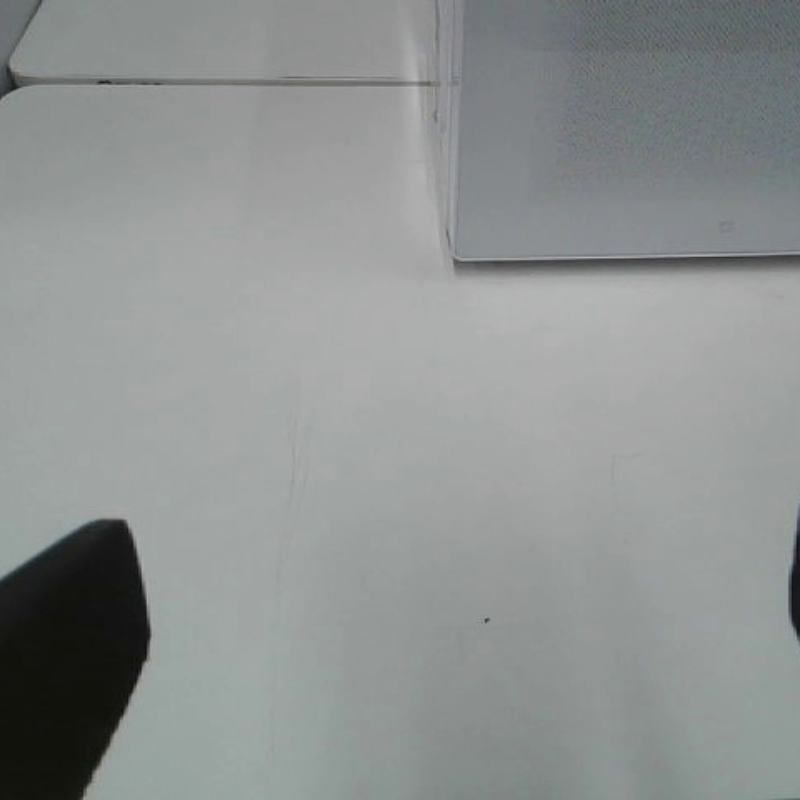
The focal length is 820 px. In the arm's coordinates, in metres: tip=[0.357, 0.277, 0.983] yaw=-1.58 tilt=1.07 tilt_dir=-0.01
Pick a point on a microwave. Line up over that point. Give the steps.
Microwave: pixel (612, 129)
Spot straight below the gripper: below the picture
Gap right in the picture ~ 0.083 m
Gap up in the picture ~ 0.345 m
Picture right, in the arm's axes = (cos(yaw), sin(yaw)) = (cos(-1.58), sin(-1.58)) = (-0.009, -1.000)
Picture up, in the arm's axes = (-sin(yaw), cos(yaw)) = (1.000, -0.009)
Move = gap right * picture right + gap up * picture up = 0.083 * (-0.009, -1.000) + 0.345 * (1.000, -0.009) = (0.344, -0.086) m
Target = tip + move = (0.357, 0.277) + (0.344, -0.086) = (0.701, 0.191) m
Length of the move = sqrt(0.344**2 + (-0.086)**2) = 0.355 m
Lined up already (within 0.02 m)? 0.355 >= 0.02, so no
